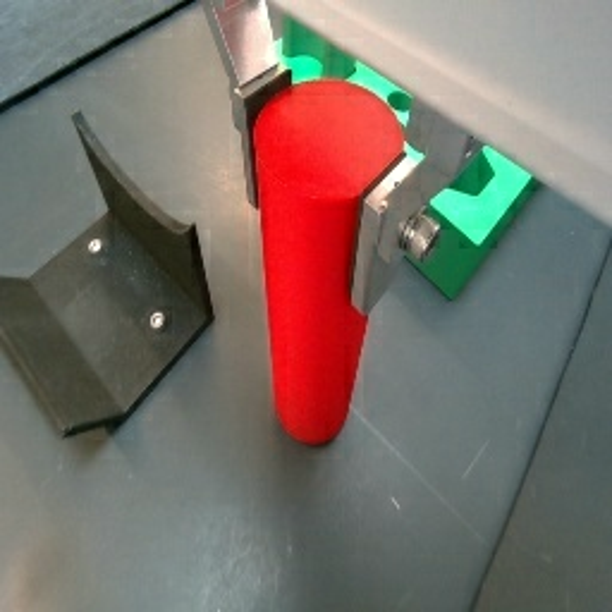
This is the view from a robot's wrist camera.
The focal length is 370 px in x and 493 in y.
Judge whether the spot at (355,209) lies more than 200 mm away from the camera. nope
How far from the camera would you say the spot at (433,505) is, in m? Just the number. 0.224
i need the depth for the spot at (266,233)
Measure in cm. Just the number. 13.8
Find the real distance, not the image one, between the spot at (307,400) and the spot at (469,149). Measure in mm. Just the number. 128
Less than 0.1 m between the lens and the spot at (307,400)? nope
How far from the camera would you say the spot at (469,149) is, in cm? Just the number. 9.4
